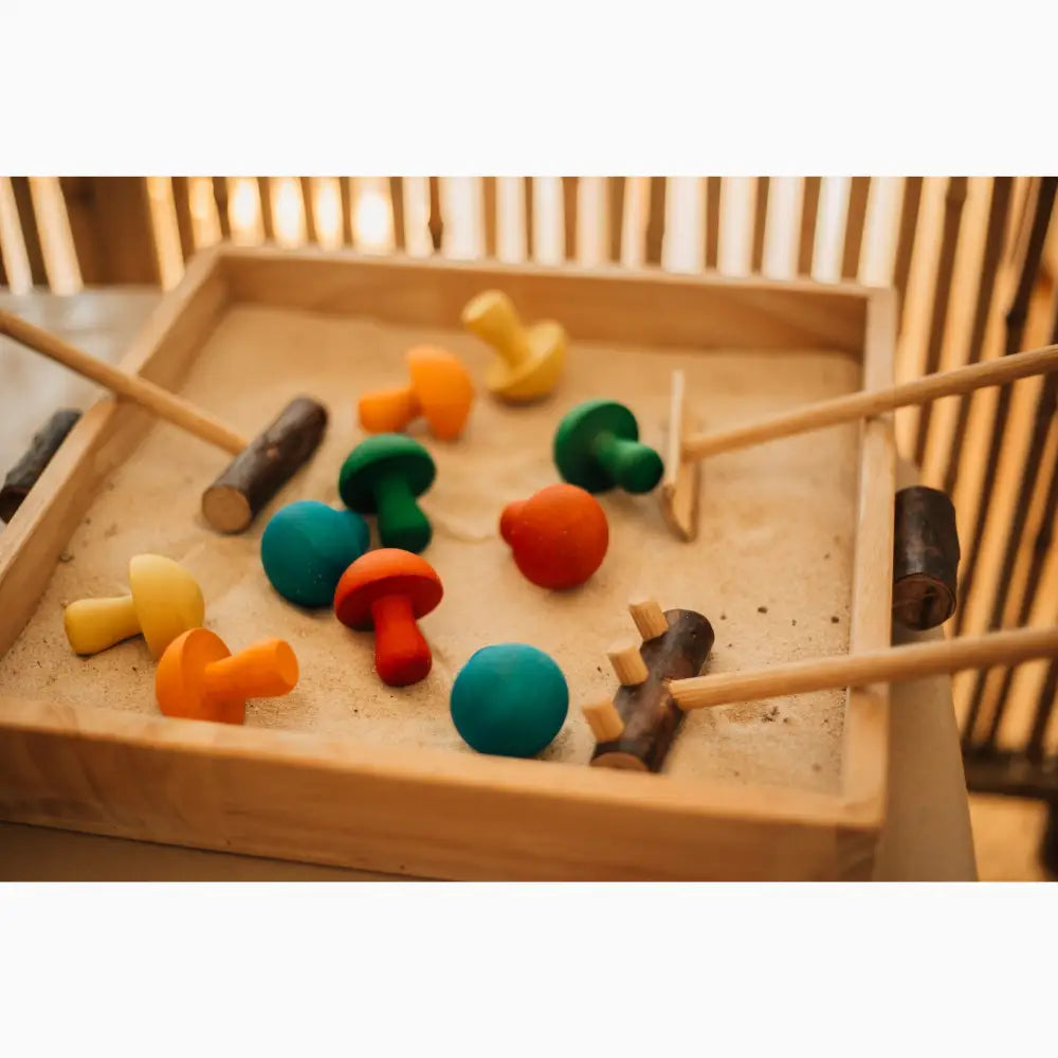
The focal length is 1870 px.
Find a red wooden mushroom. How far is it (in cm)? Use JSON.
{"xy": [390, 609], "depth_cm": 74.8}
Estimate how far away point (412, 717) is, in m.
0.73
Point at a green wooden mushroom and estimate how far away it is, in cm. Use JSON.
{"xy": [389, 488], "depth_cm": 82.3}
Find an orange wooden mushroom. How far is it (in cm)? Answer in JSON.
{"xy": [220, 676], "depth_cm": 71.2}
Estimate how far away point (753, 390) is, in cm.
92.1
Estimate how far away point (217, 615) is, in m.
0.78
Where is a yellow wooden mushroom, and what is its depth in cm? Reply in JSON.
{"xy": [139, 609], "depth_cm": 74.5}
